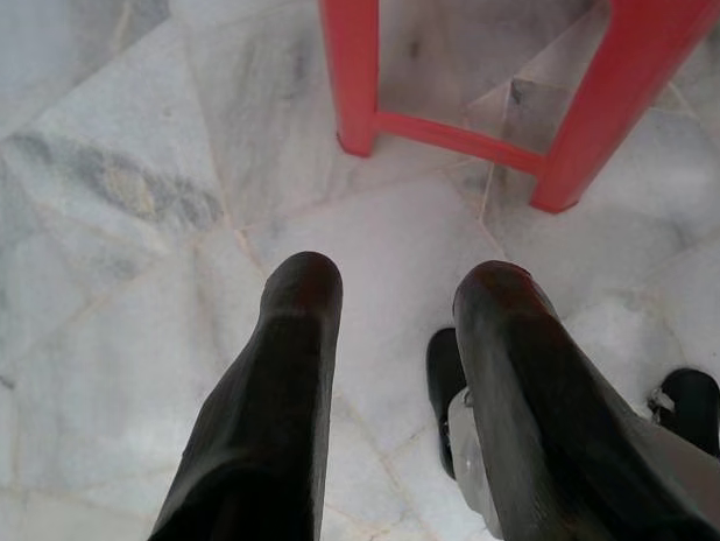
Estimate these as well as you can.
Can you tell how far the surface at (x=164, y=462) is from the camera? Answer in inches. 26.7 in.
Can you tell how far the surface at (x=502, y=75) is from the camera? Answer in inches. 25.6 in.
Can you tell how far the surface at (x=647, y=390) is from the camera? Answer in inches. 23.7 in.
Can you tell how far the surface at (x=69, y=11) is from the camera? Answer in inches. 30.1 in.
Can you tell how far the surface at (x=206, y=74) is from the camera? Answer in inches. 28.2 in.
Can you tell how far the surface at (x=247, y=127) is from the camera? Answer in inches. 27.5 in.
